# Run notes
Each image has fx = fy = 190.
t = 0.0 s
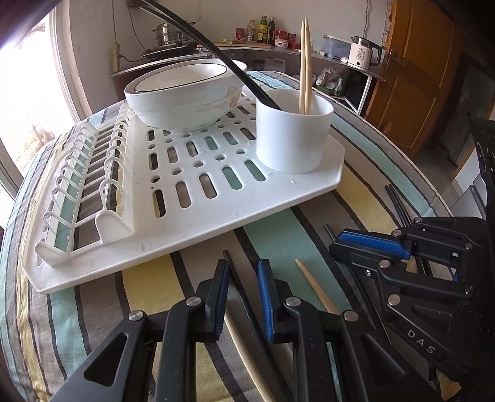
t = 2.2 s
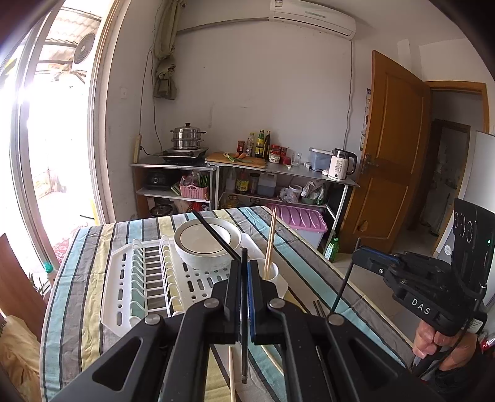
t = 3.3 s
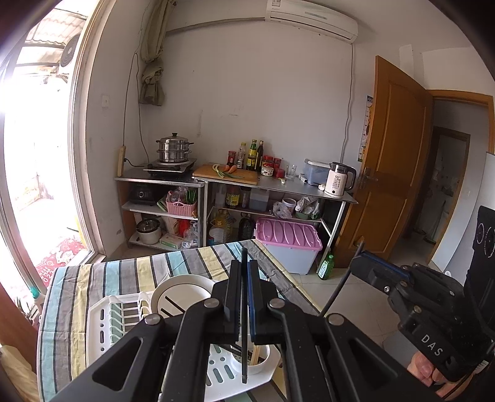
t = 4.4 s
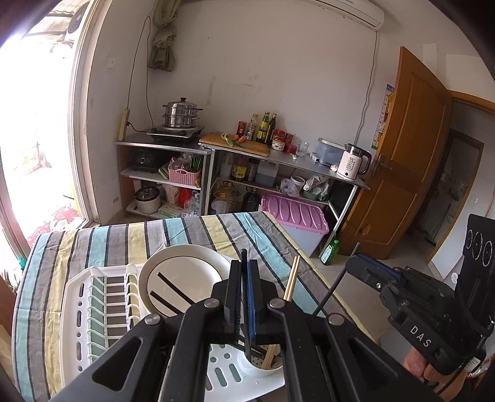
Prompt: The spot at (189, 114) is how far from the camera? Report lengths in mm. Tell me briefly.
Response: Looks like 1145 millimetres.

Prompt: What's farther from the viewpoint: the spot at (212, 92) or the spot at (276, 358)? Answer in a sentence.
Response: The farther one is the spot at (212, 92).

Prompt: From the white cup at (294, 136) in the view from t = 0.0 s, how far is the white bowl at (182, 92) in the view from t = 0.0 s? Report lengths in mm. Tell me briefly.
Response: Close to 109 millimetres.

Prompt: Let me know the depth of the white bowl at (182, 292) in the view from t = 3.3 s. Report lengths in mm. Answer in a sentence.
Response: It's roughly 364 millimetres from the lens.

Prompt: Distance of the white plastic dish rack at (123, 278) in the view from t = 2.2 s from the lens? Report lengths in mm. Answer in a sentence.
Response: That's 351 millimetres.

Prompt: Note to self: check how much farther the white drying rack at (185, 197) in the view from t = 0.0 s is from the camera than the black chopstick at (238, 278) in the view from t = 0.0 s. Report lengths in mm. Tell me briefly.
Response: by 30 millimetres

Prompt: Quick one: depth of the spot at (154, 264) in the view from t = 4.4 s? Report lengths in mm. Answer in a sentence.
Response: Its depth is about 273 millimetres.

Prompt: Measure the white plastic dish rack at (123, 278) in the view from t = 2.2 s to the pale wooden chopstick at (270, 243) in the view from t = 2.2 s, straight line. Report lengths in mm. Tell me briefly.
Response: About 340 millimetres.

